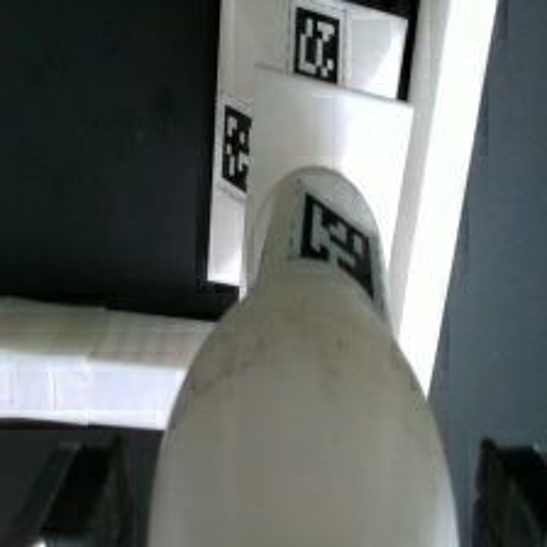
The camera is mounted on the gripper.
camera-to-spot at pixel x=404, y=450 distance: 0.065 m
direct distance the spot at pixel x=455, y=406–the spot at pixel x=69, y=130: 0.234 m
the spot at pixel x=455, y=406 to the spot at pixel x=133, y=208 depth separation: 0.043 m
